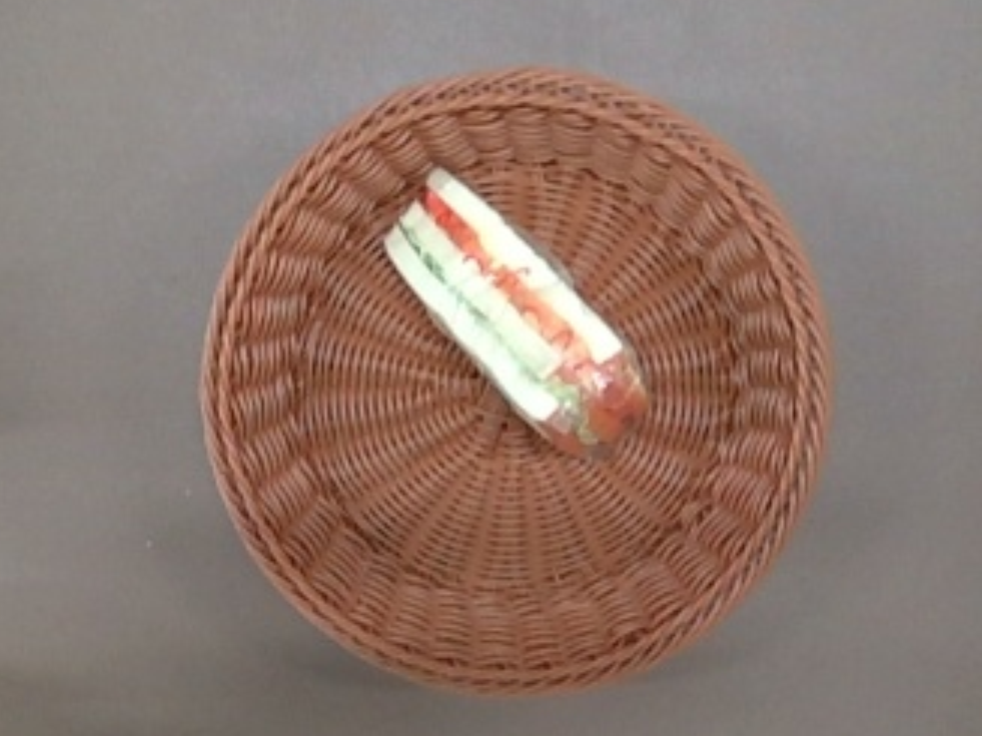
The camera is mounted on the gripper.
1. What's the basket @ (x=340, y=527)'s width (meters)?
0.292
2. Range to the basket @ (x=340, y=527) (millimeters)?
598
